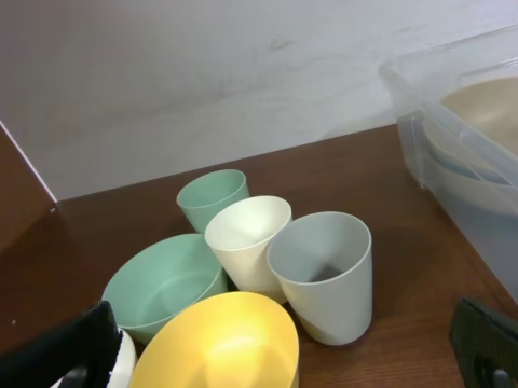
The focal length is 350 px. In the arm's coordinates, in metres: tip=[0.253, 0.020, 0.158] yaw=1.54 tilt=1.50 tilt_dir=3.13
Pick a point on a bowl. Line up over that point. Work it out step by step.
Bowl: pixel (226, 346)
Spot straight below the gripper: below the image
Error right in the image ~ -0.095 m
Error up in the image ~ 0.122 m
Image right, in the arm's axes = (cos(yaw), sin(yaw)) = (cos(1.54), sin(1.54)) = (0.031, 1.000)
Image up, in the arm's axes = (-sin(yaw), cos(yaw)) = (-1.000, 0.031)
Move = error right * image right + error up * image up = -0.095 * (0.031, 1.000) + 0.122 * (-1.000, 0.031) = (-0.125, -0.091) m
New position = tip + move = (0.253, 0.020) + (-0.125, -0.091) = (0.128, -0.071) m
Length of the move = sqrt((-0.125)**2 + (-0.091)**2) = 0.155 m
Lined up before the move (within 0.02 m)? 0.155 >= 0.02, so no
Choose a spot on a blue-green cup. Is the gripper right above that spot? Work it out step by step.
Blue-green cup: pixel (218, 189)
Spot straight below the gripper: below the image
Error right in the image ~ -0.111 m
Error up in the image ~ 0.292 m
Image right, in the arm's axes = (cos(yaw), sin(yaw)) = (cos(1.54), sin(1.54)) = (0.031, 1.000)
Image up, in the arm's axes = (-sin(yaw), cos(yaw)) = (-1.000, 0.031)
Move = error right * image right + error up * image up = -0.111 * (0.031, 1.000) + 0.292 * (-1.000, 0.031) = (-0.295, -0.102) m
New position = tip + move = (0.253, 0.020) + (-0.295, -0.102) = (-0.042, -0.082) m
Length of the move = sqrt((-0.295)**2 + (-0.102)**2) = 0.312 m
Lined up (within 0.02 m)? 0.312 >= 0.02, so no
